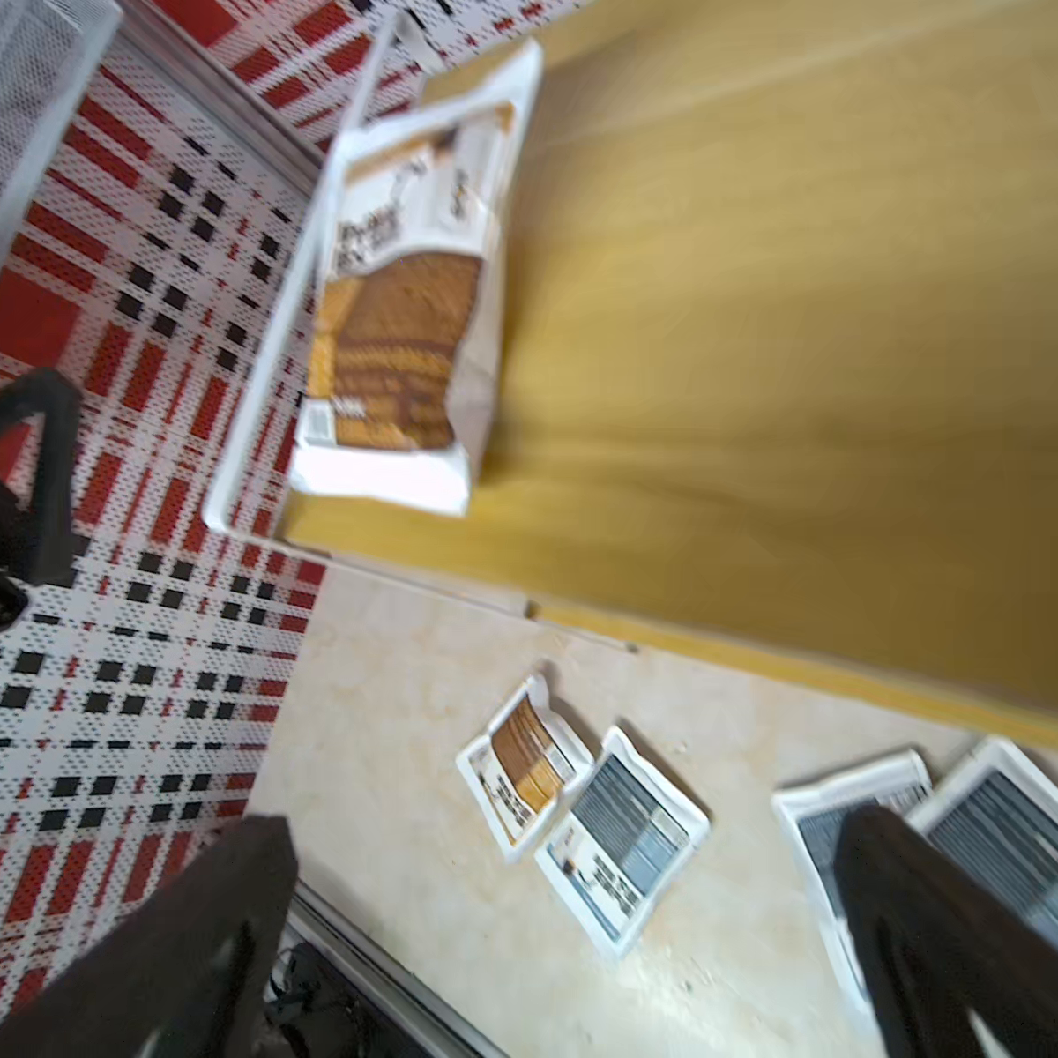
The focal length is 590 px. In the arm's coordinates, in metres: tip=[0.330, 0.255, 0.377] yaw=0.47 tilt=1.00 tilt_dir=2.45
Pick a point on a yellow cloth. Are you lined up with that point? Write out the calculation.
Yellow cloth: pixel (948, 398)
Going straight down, the gripper lands at: (641, 849)
Gap right in the image ≈ 0.070 m
Gap up in the image ≈ 0.076 m
Image right, in the arm's axes = (cos(yaw), sin(yaw)) = (cos(0.47), sin(0.47)) = (0.892, 0.453)
Image up, in the arm's axes = (-sin(yaw), cos(yaw)) = (-0.453, 0.892)
Move = gap right × image right + gap up × image up = 0.070 × (0.892, 0.453) + 0.076 × (-0.453, 0.892) = (0.028, 0.100) m
Target = tip + move = (0.330, 0.255) + (0.028, 0.100) = (0.358, 0.355) m
Distance to move = √(0.028² + 0.100²) = 0.104 m
Lined up (within 0.02 m)? 0.104 ≥ 0.02, so no
